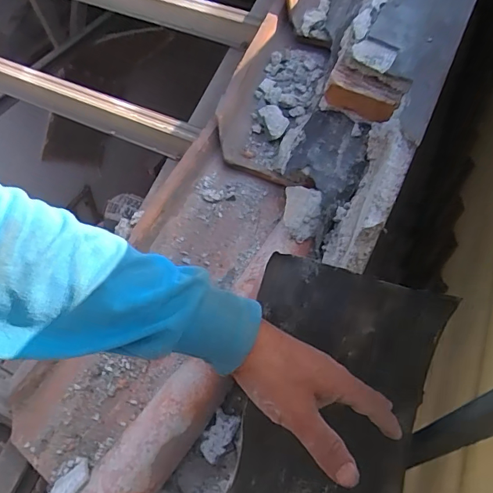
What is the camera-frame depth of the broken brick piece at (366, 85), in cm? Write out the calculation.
Edge pixels: (328, 78), (399, 105)
True size parallel to the image plane ≈ 8.6 cm
Apparent size = sqrt((399 - 328)^2 + (105 - 78)^2) = 76 px
Focal length ≈ 430 px
Distance from the camera = focal length * true size / apparent size = 430 * 8.6 / 76 = 48.7 cm
